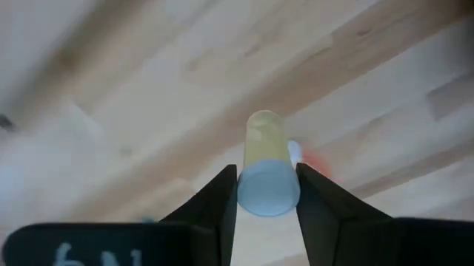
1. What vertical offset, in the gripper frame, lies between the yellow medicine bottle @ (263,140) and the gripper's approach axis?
Up by 1.6 cm
